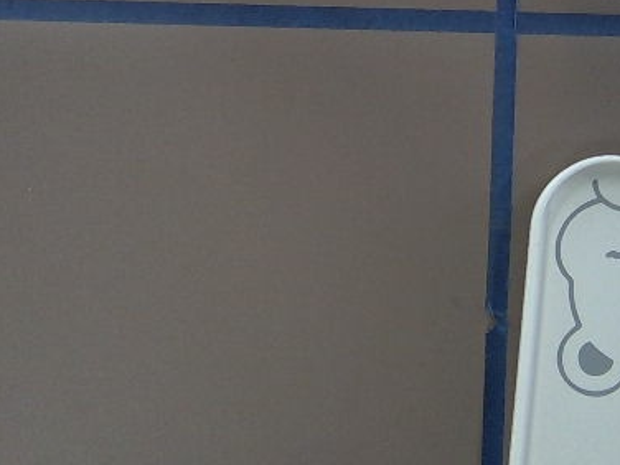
3D dist the point at [33, 98] to the point at [393, 330] ... 19.4 cm
the point at [70, 79] distance from the point at [490, 401] ... 24.1 cm
the point at [33, 98] z-depth ... 34.7 cm
